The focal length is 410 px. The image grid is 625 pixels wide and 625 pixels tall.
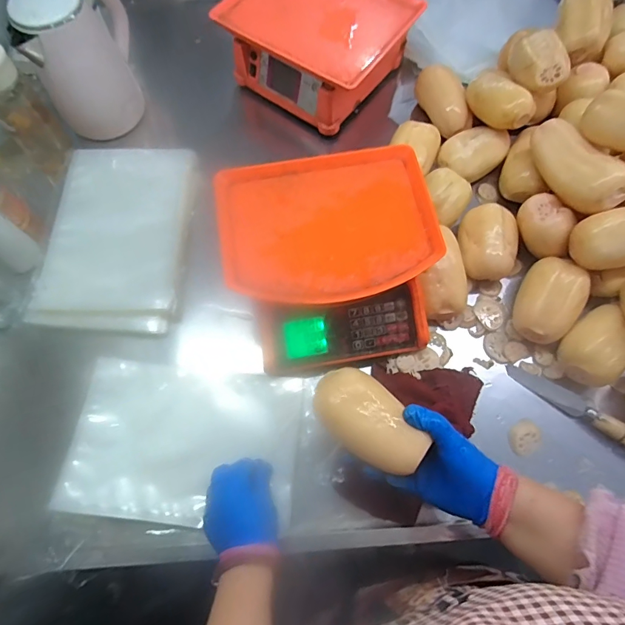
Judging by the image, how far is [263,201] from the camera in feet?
1.865

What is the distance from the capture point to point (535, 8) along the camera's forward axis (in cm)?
79.4

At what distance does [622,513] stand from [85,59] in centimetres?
89.8

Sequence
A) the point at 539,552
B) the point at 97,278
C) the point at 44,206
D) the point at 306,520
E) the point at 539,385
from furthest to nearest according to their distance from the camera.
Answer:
the point at 44,206 → the point at 97,278 → the point at 539,385 → the point at 306,520 → the point at 539,552

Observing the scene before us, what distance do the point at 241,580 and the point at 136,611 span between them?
0.369m

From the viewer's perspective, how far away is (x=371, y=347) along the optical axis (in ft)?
1.932

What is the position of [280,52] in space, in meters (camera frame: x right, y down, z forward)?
(-0.053, -0.423, 0.672)

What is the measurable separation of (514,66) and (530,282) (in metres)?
0.354

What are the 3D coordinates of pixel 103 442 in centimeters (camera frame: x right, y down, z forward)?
(-27.6, 17.2, 54.6)

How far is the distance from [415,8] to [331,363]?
0.592 meters

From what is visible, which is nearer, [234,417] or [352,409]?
[352,409]

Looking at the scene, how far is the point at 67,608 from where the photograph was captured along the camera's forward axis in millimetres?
612

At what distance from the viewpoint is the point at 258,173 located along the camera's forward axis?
1.891 ft

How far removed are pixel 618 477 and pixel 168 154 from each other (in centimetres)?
87.3

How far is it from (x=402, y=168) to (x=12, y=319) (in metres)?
0.620

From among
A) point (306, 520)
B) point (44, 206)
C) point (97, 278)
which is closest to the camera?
point (306, 520)

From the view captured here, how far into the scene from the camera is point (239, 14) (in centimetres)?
69.3

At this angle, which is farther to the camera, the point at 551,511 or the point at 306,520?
the point at 306,520

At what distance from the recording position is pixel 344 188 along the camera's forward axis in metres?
0.578

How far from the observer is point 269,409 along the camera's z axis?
0.570 m

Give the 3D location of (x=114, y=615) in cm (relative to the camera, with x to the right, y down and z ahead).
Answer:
(-30.3, 46.5, 63.4)

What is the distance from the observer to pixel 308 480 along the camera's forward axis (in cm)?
54.7

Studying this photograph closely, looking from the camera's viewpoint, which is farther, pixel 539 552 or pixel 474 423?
pixel 474 423
